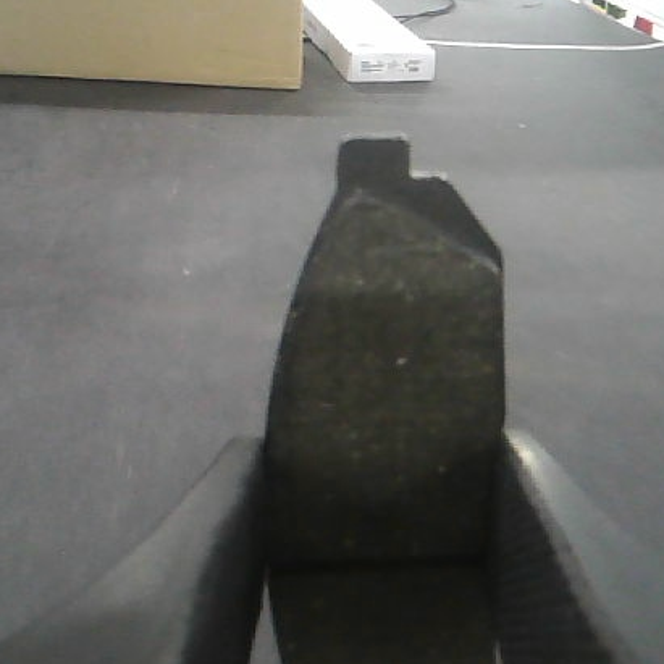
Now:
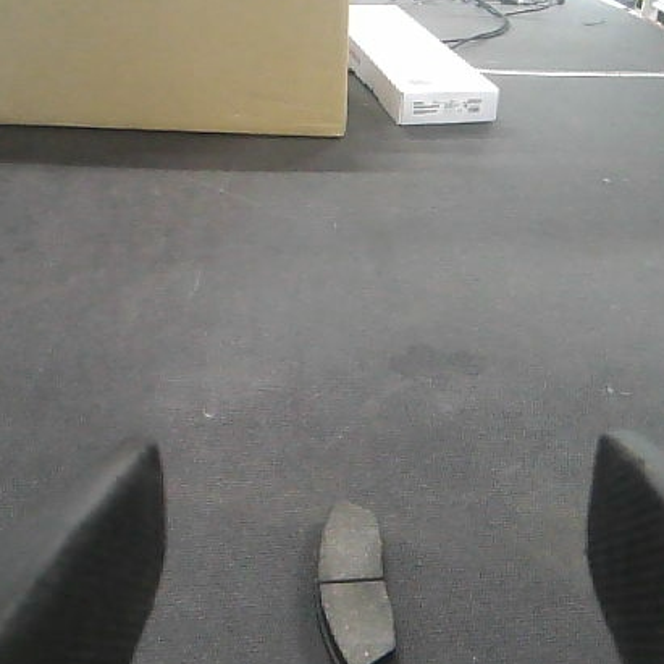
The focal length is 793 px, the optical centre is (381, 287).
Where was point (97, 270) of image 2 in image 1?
[91, 180]
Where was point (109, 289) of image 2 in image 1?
[102, 193]
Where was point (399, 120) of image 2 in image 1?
[349, 78]
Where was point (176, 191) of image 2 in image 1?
[155, 127]
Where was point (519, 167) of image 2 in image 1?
[449, 115]
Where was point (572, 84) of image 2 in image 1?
[504, 53]
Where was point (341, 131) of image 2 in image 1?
[297, 84]
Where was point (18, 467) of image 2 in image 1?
[42, 300]
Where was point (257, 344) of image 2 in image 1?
[224, 230]
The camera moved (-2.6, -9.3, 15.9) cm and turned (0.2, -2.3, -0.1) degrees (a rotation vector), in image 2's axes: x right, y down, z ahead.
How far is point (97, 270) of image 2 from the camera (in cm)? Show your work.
Same point in image 1: (91, 180)
Lens distortion: small
Corrected for the turn = (91, 180) rotated by (-0.2, 2.3, 0.1) degrees = (127, 184)
Disparity in y = 184 - 270 = -86 px
Pixels from centre = 184 - 287 = -103 px
Depth = (focal length · move down - pixels from centre · move ahead) / disparity = (793 · (-9.3) - (-103) · 15.9) / (-86) = (-7374.9 - (-1637.7)) / (-86) = -5737.2 / (-86) = 66.7 cm
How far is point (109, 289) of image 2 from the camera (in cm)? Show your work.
Same point in image 1: (102, 193)
Lens distortion: small
Corrected for the turn = (102, 193) rotated by (-0.2, 2.3, 0.1) degrees = (138, 197)
Disparity in y = 197 - 289 = -92 px
Pixels from centre = 197 - 287 = -90 px
Depth = (focal length · move down - pixels from centre · move ahead) / disparity = (793 · (-9.3) - (-90) · 15.9) / (-92) = (-7374.9 - (-1431)) / (-92) = -5943.9 / (-92) = 64.6 cm
